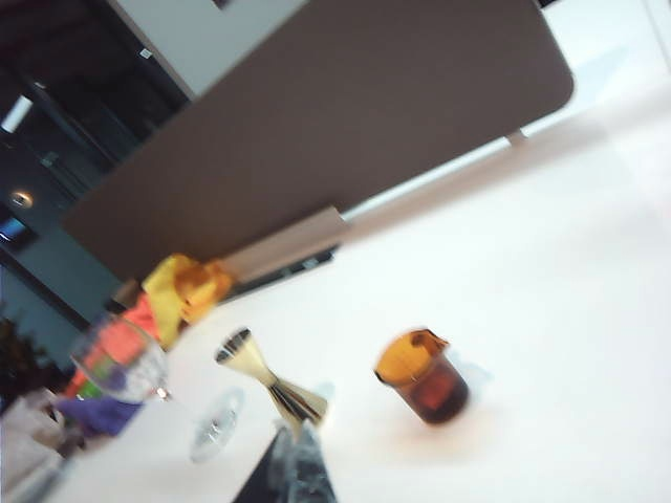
[request] Which side would I find the jigger at (x=267, y=380) on relative to my fingers, left or right? Reply in plain English.
[reply] With respect to the fingers, the jigger at (x=267, y=380) is located on the left.
[request] If the gripper moves 60 centimeters in the direction it points, is it still short of the jigger at (x=267, y=380), or not? Yes or no?
[reply] no
